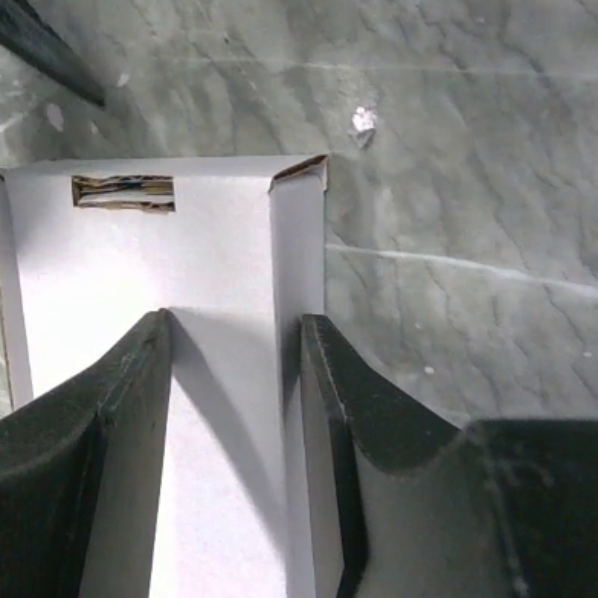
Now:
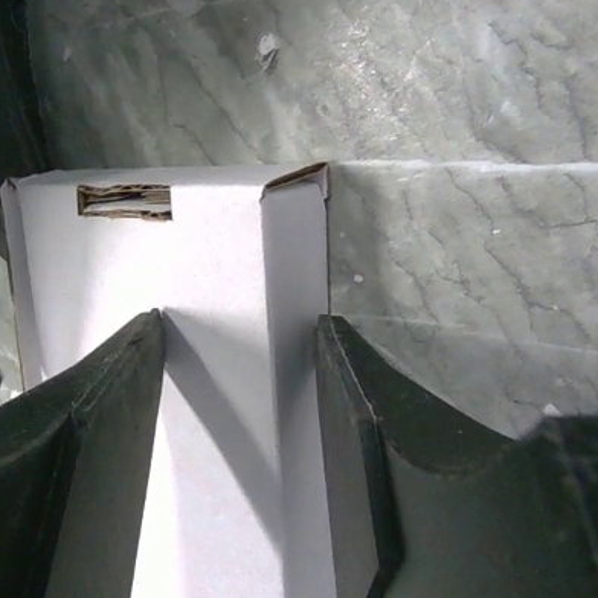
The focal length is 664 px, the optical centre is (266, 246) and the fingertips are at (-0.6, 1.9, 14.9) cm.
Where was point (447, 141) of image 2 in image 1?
[550, 258]
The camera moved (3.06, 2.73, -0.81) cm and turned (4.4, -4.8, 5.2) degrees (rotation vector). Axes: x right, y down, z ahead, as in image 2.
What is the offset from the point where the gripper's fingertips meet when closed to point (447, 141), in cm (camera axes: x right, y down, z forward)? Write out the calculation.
In image 1: (550, 258)
Lens distortion: small
Without the rotation = (550, 258) rotated by (-4.4, 4.8, -5.2) degrees = (622, 281)
Disparity in x = 622 - 447 = 175 px
Pixels from centre = 622 - 266 = 356 px
Depth = (focal length · move right - pixels from centre · move ahead) / disparity = (664 · 3.06 - 356 · (-0.81)) / 175 = (2031.84 - (-288.36)) / 175 = 2320.2 / 175 = 13.3 cm
Right of the camera = (x - centre x) · depth / focal length = (447 - 266) · 13.3 / 664 = 3.6 cm
Down from the camera = (y - centre y) · depth / focal length = (141 - 246) · 13.3 / 664 = -2.1 cm
From the fingertips = (right, down, depth) - fingertips = (3.6, -2.1, 13.3) - (-0.6, 1.9, 14.9) = (4.2, -4.0, -1.6) cm
Would closing now pinch that exact spot? no
